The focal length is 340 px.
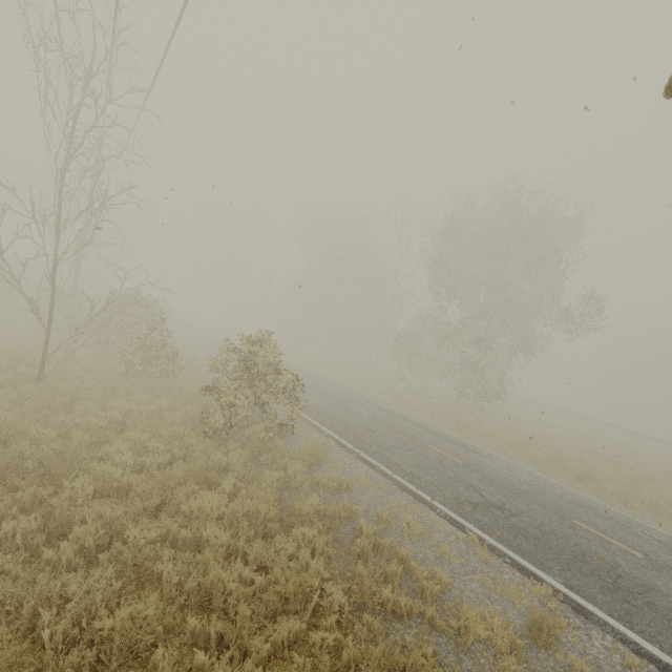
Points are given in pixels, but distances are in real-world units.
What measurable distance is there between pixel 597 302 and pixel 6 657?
85.9 ft

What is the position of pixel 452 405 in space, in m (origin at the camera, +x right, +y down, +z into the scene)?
(8.54, 5.14, 24.73)

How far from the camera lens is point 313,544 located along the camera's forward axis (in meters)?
6.25

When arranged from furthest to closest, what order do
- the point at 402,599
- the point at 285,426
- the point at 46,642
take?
1. the point at 285,426
2. the point at 402,599
3. the point at 46,642

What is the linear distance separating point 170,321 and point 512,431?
32177mm

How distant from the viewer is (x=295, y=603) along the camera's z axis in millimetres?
4805

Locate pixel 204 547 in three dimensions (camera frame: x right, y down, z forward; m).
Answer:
(-2.21, 3.55, 5.64)

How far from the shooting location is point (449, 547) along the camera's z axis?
725 centimetres

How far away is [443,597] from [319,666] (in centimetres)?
272

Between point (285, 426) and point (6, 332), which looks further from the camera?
point (6, 332)

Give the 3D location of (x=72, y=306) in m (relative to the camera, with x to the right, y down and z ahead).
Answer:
(-14.79, -1.68, 18.89)

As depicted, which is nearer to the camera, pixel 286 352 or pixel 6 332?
pixel 6 332

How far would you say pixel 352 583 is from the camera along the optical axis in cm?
527

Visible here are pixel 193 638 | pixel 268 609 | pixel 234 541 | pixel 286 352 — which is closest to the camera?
pixel 193 638

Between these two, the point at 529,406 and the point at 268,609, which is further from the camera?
the point at 529,406

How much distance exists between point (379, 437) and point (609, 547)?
699 cm

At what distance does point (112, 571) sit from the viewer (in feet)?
14.5

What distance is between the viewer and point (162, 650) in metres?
3.77

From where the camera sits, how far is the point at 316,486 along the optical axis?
8.49m

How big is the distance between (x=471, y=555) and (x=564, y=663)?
2.19m
